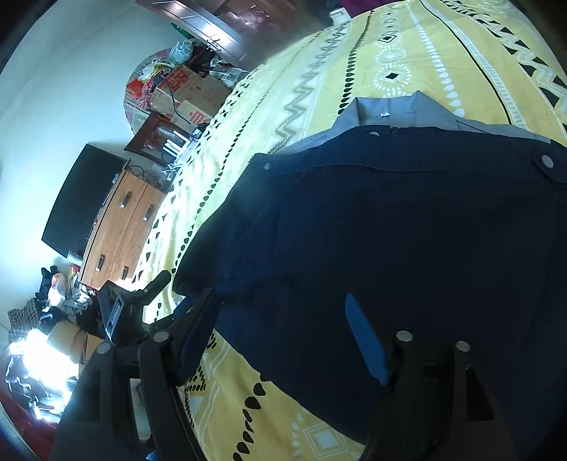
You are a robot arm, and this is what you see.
closer one? the grey shirt near (400,110) / the yellow patterned bedspread near (319,82)
The grey shirt
the depth at the wooden dresser near (121,231)?
Approx. 1.199 m
Would you say the garment near (390,248) sits under 0.076 m away from the camera? (yes/no)
No
I need to know which of pixel (333,81) and pixel (450,114) is farther from the camera.
Pixel (333,81)
How much farther off is pixel (118,110) than pixel (357,70)?
Approx. 1.056 m
Who's farther from the camera here, pixel (211,372) or pixel (301,284)?
Pixel (211,372)
How far from the camera would you say pixel (268,417) is?
Approx. 0.179 m
